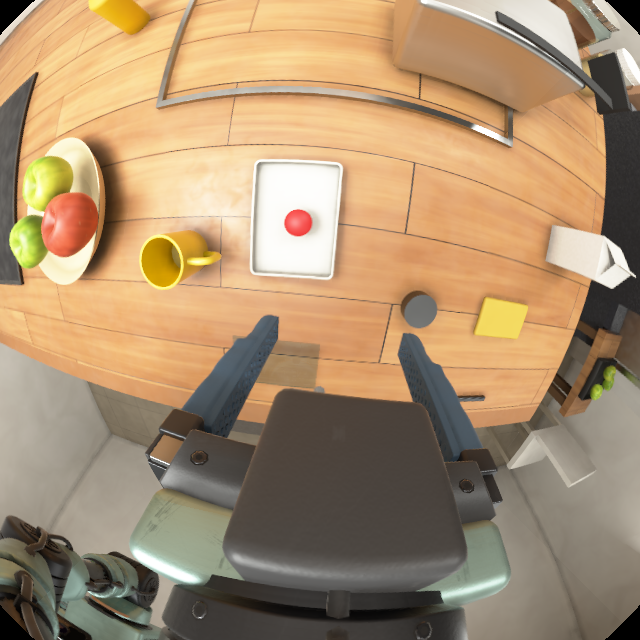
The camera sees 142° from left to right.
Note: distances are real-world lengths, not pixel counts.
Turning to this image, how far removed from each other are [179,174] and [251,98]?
0.17 metres

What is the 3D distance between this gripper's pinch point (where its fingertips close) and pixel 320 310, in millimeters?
269

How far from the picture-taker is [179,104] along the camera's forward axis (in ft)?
0.93

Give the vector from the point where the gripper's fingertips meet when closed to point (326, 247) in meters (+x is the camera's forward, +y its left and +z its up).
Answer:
(0.221, 0.003, 0.123)

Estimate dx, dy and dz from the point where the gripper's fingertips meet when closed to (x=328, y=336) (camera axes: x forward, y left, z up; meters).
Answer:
(0.286, -0.002, -0.019)

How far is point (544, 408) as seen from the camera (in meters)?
1.50

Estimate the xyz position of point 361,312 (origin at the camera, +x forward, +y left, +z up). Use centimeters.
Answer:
(43.6, -7.1, 1.3)

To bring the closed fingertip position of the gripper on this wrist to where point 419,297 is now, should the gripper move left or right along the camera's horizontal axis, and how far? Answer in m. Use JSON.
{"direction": "right", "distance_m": 0.148}

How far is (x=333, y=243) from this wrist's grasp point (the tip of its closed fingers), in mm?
240

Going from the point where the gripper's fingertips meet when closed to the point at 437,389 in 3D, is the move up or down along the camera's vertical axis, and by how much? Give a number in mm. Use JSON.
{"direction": "down", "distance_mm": 21}

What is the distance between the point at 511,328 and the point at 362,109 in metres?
0.49

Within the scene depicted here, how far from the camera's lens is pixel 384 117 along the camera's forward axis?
306 millimetres

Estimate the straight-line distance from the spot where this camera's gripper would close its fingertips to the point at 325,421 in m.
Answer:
0.13

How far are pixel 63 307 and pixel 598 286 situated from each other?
2192mm

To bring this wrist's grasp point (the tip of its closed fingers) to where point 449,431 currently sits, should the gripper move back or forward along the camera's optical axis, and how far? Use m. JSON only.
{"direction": "back", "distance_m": 0.086}

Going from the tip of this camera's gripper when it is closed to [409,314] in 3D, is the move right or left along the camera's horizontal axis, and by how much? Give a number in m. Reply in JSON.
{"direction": "right", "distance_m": 0.135}

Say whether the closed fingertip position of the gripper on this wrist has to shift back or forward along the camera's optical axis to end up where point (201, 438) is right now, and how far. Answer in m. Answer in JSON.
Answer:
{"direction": "back", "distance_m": 0.110}

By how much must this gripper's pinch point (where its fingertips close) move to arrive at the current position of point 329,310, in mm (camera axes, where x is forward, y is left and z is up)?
(267, -3, 26)

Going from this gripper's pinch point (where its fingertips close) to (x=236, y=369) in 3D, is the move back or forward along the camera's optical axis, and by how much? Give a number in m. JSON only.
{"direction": "back", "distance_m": 0.062}

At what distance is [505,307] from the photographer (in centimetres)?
41.4
